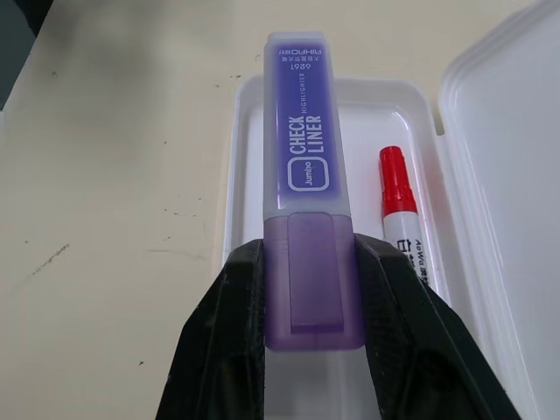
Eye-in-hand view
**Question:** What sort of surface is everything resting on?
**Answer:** Everything rests on a cream-coloured surface with some dark specks and scuff marks.

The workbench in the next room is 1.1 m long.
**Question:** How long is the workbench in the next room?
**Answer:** The workbench in the next room is 1.1 m long.

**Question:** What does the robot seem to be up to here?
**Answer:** It seems to be putting a purple highlighter into a white case or taking it out.

**Question:** Range to the red marker at pixel (399, 198)? Report lengths in centimeters. Digits only.
**Answer:** 15.2

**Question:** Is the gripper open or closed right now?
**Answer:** Closed around a highlighter

**Question:** Which is nearest the camera out of the spot at pixel (292, 272) and the spot at pixel (44, 368)?
**Answer:** spot at pixel (292, 272)

